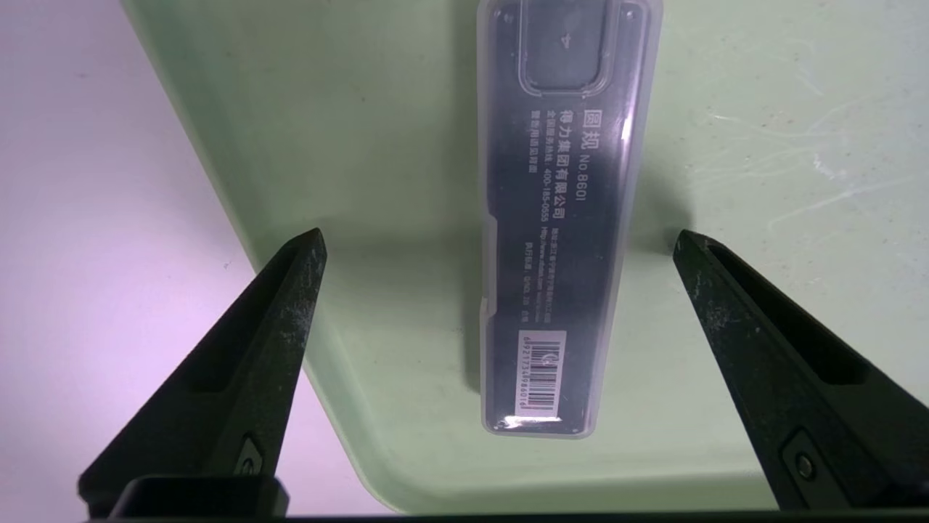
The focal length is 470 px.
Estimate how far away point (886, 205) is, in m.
0.117
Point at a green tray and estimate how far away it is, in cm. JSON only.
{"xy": [321, 89], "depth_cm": 11.6}
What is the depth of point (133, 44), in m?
0.117
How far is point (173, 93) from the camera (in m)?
0.118
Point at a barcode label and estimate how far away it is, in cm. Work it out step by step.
Location: (540, 342)
Endpoints: (516, 372), (561, 374)
Size in the image = √((561 − 516)² + (374 − 372)²) = 45 px
Actual size ≈ 1.3 cm
Depth = focal length × actual size / size in the image = 470 × 1.3 / 45 = 13.6 cm
